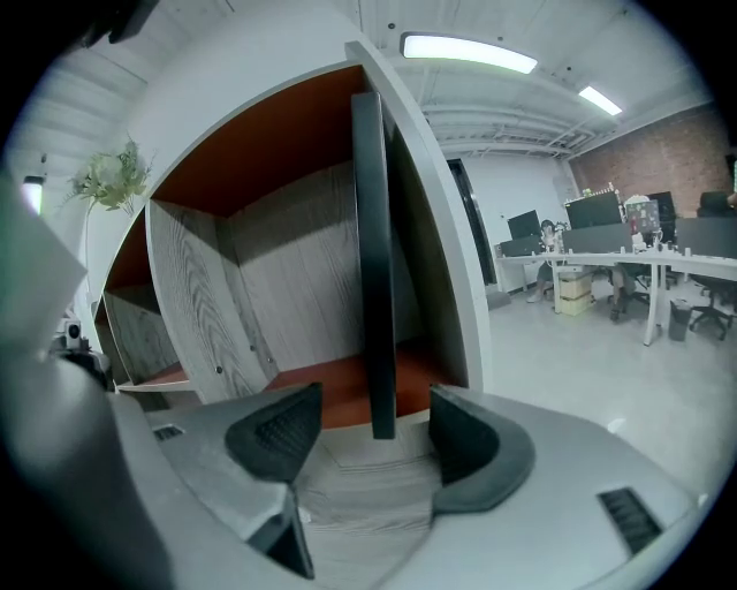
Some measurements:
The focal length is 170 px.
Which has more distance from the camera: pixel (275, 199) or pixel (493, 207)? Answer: pixel (493, 207)
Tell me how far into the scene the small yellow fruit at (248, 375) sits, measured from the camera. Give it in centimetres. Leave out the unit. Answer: not in this picture
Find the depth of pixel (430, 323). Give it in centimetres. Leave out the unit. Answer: 19.2
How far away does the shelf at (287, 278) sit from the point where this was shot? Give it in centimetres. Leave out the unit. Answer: 23.1
